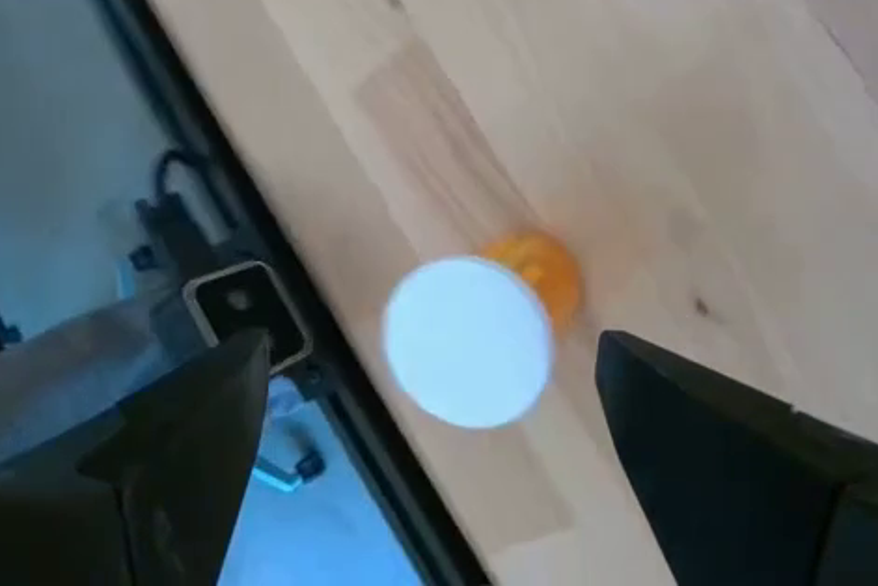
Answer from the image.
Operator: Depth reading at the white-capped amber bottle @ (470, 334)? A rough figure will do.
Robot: 157 mm from the camera.
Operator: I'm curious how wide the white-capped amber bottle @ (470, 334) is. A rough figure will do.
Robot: I'd put it at 44 mm.
